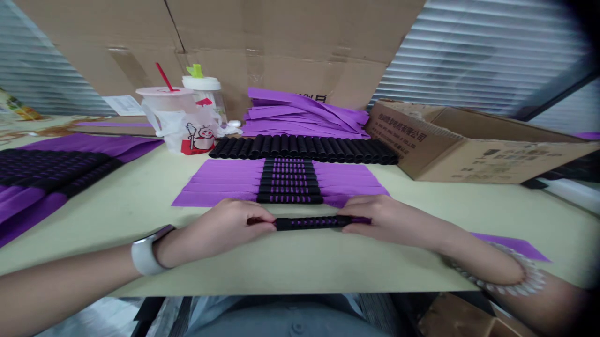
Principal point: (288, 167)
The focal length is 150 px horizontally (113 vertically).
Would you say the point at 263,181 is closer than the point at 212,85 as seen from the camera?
Yes

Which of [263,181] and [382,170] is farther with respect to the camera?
[382,170]

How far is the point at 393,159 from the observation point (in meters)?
0.39

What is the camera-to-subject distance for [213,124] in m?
0.36

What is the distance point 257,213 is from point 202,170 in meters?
0.21

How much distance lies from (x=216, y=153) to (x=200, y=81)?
24.4 centimetres

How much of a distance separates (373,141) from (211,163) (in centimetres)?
46.2

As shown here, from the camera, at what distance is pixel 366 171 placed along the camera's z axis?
0.36m

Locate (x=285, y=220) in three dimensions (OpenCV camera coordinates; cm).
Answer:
(-0.4, 10.4, 21.8)

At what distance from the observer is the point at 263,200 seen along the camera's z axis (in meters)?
0.25

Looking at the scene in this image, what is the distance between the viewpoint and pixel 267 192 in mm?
267

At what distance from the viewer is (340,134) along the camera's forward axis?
49.6 centimetres

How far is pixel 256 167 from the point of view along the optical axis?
1.071 ft

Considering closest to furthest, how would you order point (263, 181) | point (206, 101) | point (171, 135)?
point (263, 181), point (171, 135), point (206, 101)

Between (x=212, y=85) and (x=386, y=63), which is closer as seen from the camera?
(x=212, y=85)

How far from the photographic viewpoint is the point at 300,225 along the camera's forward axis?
215mm

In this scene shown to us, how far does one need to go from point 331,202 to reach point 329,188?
0.137 feet

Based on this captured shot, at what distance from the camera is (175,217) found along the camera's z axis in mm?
228

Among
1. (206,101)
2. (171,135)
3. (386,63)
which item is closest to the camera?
(171,135)

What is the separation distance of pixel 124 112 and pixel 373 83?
875 mm

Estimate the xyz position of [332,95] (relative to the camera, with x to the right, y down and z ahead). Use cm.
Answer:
(14.8, -32.3, 49.6)

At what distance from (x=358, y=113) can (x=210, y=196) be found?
0.56 metres

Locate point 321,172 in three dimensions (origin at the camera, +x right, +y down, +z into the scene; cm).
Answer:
(7.6, 1.4, 33.2)
